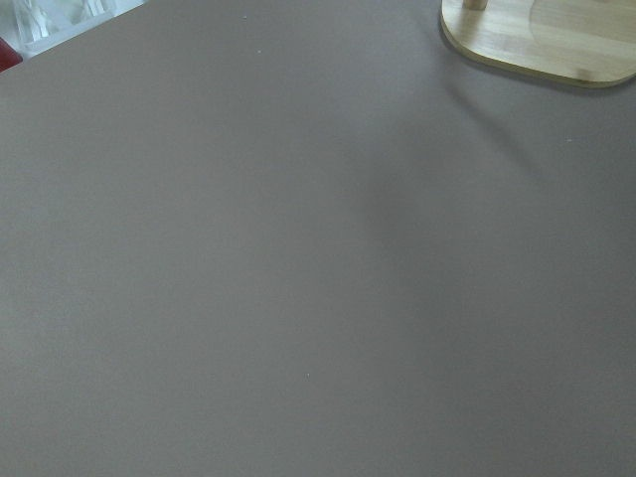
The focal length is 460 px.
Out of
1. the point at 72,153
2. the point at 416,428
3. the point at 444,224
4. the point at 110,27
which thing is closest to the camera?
the point at 416,428

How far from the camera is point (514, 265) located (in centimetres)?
41.6

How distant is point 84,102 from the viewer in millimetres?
497

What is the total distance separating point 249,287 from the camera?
16.88 inches

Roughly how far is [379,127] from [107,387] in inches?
13.88

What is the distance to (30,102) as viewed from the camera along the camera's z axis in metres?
0.50

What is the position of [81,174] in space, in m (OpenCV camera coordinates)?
(-0.242, -0.069, 0.473)

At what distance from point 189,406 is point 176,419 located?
1.5 centimetres

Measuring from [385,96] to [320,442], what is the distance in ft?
1.10

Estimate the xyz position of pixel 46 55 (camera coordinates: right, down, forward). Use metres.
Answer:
(-0.307, -0.210, 0.518)

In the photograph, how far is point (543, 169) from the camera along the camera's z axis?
439 millimetres

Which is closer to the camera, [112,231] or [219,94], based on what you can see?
[112,231]

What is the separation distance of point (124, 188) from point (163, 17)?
0.21 meters

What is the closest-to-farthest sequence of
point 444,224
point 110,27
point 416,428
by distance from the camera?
point 416,428 → point 444,224 → point 110,27

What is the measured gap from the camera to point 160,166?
0.47 meters

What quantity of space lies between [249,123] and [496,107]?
248 millimetres

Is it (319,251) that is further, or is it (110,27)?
(110,27)

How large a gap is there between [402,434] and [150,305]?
253 millimetres

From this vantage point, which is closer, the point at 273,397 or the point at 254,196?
the point at 273,397

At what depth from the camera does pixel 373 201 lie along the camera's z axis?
0.44 m

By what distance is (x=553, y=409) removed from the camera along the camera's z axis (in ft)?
1.25

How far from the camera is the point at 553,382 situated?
0.39 meters

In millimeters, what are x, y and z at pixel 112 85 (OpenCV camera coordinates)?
(-223, -168, 500)
